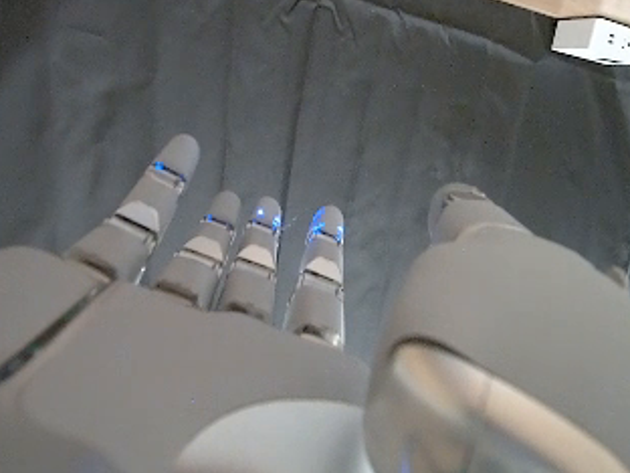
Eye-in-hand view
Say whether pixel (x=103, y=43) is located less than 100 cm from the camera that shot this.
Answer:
Yes.
